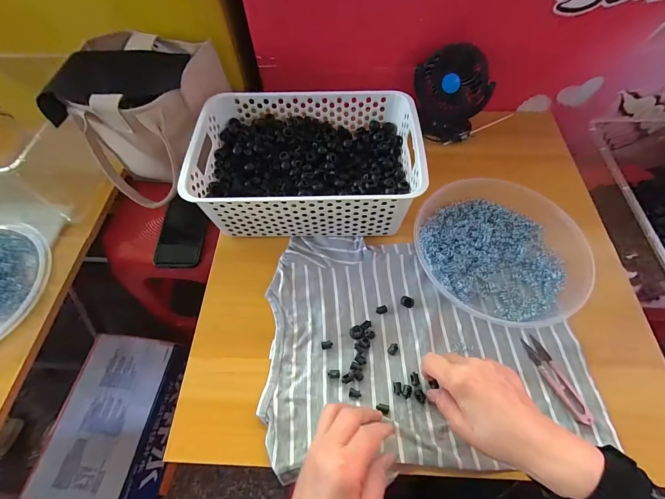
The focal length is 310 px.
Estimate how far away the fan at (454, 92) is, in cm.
52.0
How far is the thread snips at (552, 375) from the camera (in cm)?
36.4
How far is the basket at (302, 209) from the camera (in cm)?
46.3
